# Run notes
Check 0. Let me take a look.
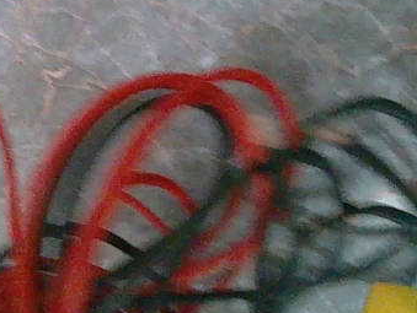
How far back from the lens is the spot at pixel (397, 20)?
Measured from the camera, the spot at pixel (397, 20) is 10.8 cm away.
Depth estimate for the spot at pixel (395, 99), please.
From where the picture was taken, the spot at pixel (395, 99) is about 11.7 cm away.
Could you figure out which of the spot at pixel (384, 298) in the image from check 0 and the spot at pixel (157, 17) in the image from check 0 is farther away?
Between the spot at pixel (384, 298) in the image from check 0 and the spot at pixel (157, 17) in the image from check 0, the one lying at greater depth is the spot at pixel (157, 17) in the image from check 0.
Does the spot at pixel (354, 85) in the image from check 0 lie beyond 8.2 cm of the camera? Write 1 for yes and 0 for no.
1
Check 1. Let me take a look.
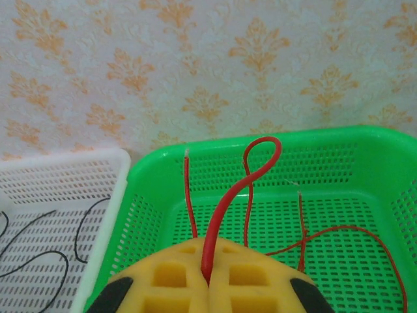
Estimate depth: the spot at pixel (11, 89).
From the look of it, the spot at pixel (11, 89) is 31.9 cm from the camera.
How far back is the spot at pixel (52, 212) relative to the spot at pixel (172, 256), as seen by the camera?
Taking the spot at pixel (172, 256) as the reference, the spot at pixel (52, 212) is farther away by 39.4 cm.
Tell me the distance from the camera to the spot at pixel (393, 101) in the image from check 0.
Along the camera's viewing axis, the spot at pixel (393, 101) in the image from check 0 is 11.7 cm out.
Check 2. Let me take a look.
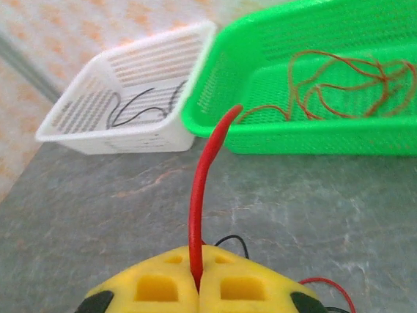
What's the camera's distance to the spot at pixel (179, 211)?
The spot at pixel (179, 211) lies at roughly 42.7 cm from the camera.
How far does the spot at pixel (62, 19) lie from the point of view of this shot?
From the look of it, the spot at pixel (62, 19) is 62.2 cm from the camera.
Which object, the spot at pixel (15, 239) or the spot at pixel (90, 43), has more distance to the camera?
Of the two, the spot at pixel (15, 239) and the spot at pixel (90, 43), the farther is the spot at pixel (90, 43).
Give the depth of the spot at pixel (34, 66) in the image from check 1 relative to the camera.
Along the camera's viewing axis, the spot at pixel (34, 66) in the image from check 1 is 29.1 cm out.
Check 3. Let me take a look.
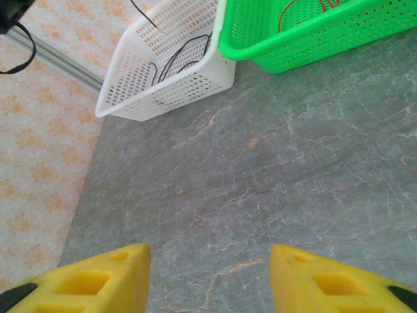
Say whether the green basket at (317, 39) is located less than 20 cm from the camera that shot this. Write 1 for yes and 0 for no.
0
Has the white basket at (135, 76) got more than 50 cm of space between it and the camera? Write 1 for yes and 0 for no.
1
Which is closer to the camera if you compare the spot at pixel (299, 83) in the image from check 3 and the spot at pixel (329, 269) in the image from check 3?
From the camera's viewpoint, the closer of the spot at pixel (299, 83) in the image from check 3 and the spot at pixel (329, 269) in the image from check 3 is the spot at pixel (329, 269) in the image from check 3.
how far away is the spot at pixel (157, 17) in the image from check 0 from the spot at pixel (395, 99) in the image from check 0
Going straight from the spot at pixel (395, 99) in the image from check 0 to the spot at pixel (157, 17) in the image from check 0 covers 6.6 cm.
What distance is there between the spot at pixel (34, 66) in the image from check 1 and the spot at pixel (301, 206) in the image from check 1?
The spot at pixel (301, 206) in the image from check 1 lies at a distance from the spot at pixel (34, 66) in the image from check 1 of about 38.1 cm.
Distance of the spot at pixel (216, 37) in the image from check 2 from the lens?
Looking through the camera, the spot at pixel (216, 37) in the image from check 2 is about 49.2 cm away.
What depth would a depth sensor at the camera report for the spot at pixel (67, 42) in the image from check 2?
The camera sees the spot at pixel (67, 42) in the image from check 2 at a depth of 67.6 cm.
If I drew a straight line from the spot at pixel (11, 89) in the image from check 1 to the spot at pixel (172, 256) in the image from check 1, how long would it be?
The segment joining the spot at pixel (11, 89) in the image from check 1 and the spot at pixel (172, 256) in the image from check 1 has a length of 36.1 cm.
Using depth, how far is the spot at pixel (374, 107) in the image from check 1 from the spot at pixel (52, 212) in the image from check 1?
Taking depth into account, the spot at pixel (374, 107) in the image from check 1 and the spot at pixel (52, 212) in the image from check 1 are 54.2 cm apart.
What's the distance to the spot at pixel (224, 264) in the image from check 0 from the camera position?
From where the picture was taken, the spot at pixel (224, 264) in the image from check 0 is about 16.1 cm away.
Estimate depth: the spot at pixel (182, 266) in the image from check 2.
Measured from the camera, the spot at pixel (182, 266) in the image from check 2 is 7.7 cm away.
